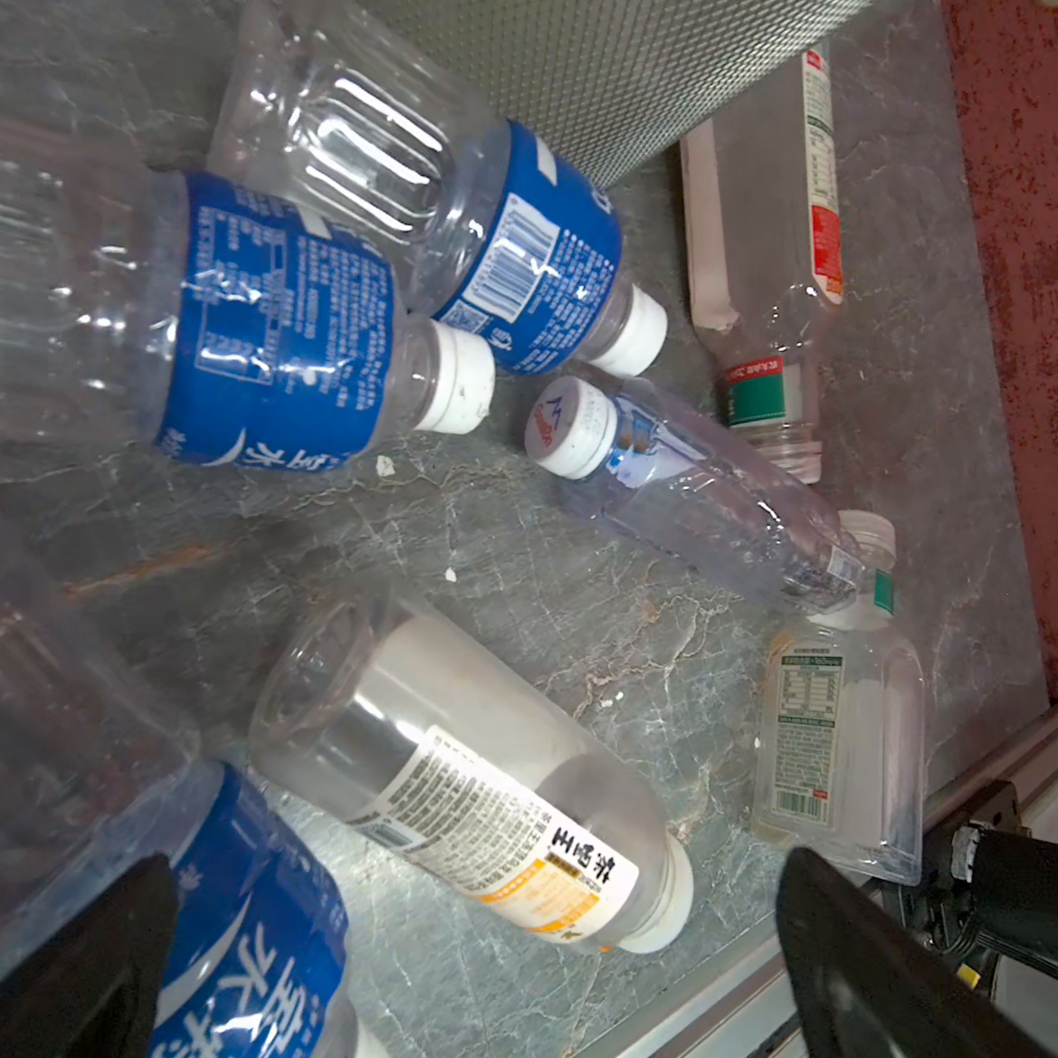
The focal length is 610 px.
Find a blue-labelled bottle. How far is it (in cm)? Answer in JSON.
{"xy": [352, 129], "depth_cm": 15.2}
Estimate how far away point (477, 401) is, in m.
0.182
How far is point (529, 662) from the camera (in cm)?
23.8
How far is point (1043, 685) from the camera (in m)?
0.549
